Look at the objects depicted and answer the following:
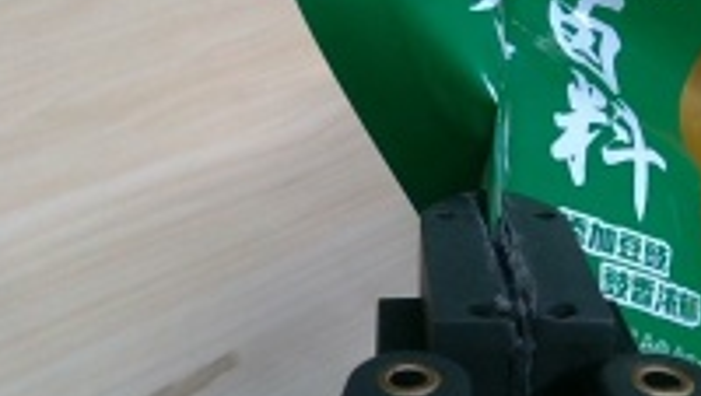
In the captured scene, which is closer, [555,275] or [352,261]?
[555,275]

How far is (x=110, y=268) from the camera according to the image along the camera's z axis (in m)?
0.267

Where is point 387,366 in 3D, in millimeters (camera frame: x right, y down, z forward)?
(4, 16, 73)

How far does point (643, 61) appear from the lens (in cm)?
16.1

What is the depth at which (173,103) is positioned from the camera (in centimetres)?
32.2

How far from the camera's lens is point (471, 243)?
94 mm

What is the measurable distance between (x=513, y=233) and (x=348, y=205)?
0.659 feet

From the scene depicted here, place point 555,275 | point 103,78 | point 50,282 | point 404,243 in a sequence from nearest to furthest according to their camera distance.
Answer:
point 555,275 → point 50,282 → point 404,243 → point 103,78

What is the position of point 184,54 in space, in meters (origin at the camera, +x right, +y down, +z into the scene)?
(-0.072, -0.063, 0.343)

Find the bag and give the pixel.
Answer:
[590, 54]

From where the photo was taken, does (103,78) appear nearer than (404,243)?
No

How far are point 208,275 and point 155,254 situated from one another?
20 mm

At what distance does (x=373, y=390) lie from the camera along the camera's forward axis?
69 mm

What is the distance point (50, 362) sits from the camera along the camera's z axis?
24.3 centimetres

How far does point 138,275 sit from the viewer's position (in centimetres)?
26.6

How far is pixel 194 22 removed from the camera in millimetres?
359

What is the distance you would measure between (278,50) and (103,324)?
0.154m

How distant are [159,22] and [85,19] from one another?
0.103ft
